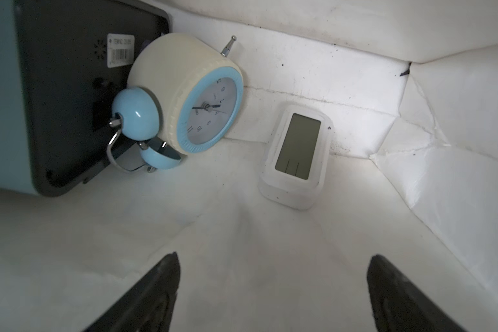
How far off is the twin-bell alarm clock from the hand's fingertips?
0.108 metres
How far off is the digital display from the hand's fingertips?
0.099 metres
